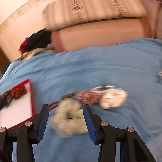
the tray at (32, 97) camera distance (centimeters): 34.9
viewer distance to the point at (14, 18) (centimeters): 67.0
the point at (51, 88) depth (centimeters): 38.8
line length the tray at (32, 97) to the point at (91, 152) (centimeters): 31.6
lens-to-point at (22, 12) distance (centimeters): 63.1
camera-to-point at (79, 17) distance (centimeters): 47.3
